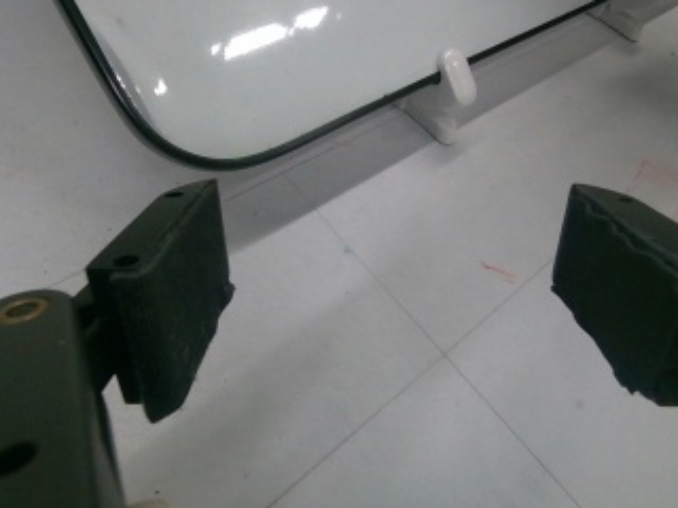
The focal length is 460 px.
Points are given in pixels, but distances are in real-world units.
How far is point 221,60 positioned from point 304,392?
0.103 m

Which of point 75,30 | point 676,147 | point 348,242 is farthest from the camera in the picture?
point 676,147

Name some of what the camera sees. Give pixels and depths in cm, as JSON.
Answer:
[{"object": "small white clip", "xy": [456, 75], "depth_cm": 17.9}]

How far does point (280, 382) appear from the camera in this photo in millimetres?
141

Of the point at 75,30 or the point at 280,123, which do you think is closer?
the point at 75,30

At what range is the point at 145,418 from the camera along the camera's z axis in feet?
0.430

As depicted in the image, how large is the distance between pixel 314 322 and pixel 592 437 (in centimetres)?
9.7

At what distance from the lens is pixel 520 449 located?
0.455 feet

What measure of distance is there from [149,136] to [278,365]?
0.252 ft

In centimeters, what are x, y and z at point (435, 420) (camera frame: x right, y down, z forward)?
(3.0, 5.1, 14.1)

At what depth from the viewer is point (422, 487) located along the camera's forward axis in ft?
0.426

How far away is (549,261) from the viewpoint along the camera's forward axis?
179 millimetres

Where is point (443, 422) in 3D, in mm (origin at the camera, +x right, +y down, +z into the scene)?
(33, 52, 141)

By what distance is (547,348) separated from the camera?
15.8 cm

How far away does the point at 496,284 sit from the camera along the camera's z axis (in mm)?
170

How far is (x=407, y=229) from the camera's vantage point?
178mm

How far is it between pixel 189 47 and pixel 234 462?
0.118 meters
